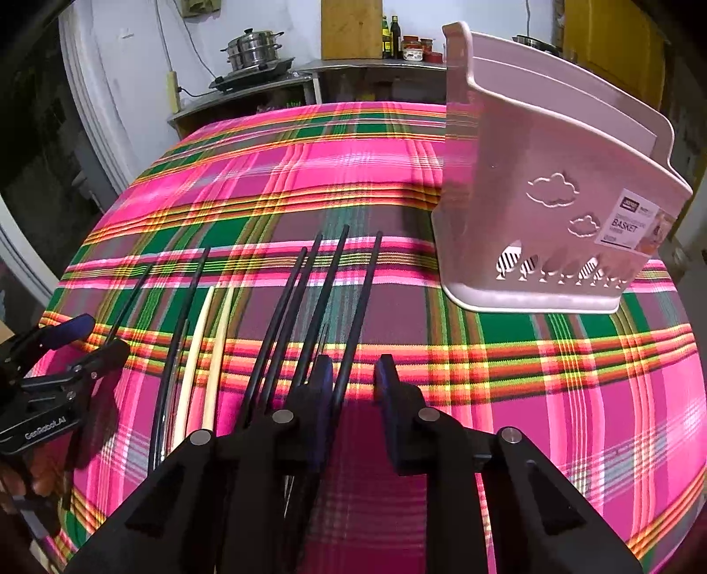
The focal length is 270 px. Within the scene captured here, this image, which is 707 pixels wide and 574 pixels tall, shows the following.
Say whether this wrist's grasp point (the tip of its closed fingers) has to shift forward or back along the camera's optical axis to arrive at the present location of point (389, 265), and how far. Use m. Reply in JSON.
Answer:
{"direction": "forward", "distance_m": 0.034}

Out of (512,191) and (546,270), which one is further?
(546,270)

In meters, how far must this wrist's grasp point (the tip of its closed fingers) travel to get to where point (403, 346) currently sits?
0.027

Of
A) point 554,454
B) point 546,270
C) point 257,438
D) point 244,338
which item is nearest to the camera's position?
point 257,438

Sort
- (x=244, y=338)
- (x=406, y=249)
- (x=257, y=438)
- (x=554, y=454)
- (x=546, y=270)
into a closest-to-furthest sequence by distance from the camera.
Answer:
(x=257, y=438) < (x=554, y=454) < (x=546, y=270) < (x=244, y=338) < (x=406, y=249)

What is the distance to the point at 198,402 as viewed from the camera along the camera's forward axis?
0.122m

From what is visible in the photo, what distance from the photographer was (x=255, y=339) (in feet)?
0.468

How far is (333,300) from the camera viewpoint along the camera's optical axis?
0.500 ft

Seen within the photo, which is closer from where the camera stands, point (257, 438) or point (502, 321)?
point (257, 438)

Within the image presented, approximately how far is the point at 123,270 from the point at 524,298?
326mm

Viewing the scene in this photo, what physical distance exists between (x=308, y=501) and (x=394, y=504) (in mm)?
37

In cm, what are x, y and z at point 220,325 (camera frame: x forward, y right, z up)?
(14.8, -7.8, -1.7)

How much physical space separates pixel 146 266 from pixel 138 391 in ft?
0.388

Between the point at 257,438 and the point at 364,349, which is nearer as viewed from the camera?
the point at 257,438

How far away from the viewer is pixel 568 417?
97mm

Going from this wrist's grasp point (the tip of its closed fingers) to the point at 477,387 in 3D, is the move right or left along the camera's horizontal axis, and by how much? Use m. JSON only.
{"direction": "right", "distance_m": 0.059}

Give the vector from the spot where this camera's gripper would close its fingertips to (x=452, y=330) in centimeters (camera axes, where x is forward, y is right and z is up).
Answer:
(0.5, 5.1, 1.9)

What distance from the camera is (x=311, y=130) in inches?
12.50

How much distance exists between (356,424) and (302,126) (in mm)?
391

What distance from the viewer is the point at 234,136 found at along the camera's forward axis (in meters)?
0.361

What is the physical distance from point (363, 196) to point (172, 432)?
212mm

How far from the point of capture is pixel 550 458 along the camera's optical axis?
0.287 feet

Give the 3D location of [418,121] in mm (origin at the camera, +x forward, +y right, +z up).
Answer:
(329, 97, 257)

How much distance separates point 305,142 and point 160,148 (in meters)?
1.195

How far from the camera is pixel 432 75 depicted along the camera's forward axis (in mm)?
1002

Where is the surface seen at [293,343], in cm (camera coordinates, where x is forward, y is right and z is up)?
(13.9, -3.1, -2.4)

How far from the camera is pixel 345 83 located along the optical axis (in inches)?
41.80
